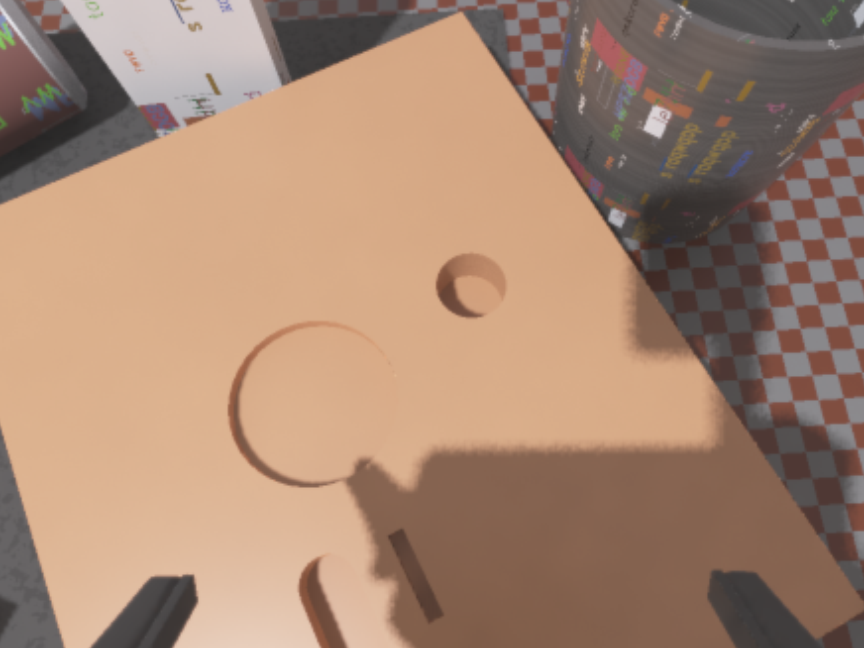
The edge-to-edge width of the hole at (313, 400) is 5 cm.
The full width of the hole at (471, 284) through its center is 2 cm.
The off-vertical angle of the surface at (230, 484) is 90 degrees.
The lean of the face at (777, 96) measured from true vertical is 1 degree.
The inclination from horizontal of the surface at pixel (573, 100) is 87 degrees.
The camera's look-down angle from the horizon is 70 degrees.
